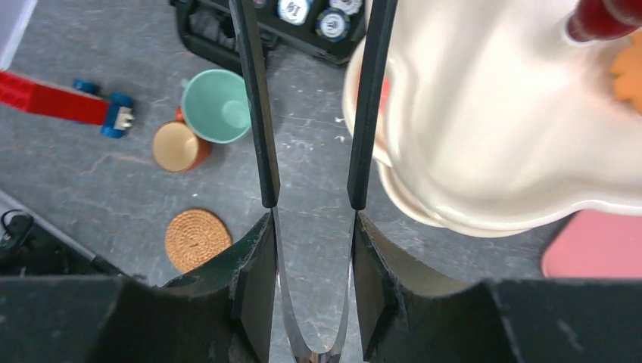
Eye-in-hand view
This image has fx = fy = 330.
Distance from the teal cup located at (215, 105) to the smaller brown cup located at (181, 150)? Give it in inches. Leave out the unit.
3.0

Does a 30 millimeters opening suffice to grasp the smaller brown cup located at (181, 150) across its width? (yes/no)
no

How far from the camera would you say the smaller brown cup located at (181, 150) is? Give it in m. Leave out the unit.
0.405

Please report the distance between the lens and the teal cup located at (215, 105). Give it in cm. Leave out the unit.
43.5

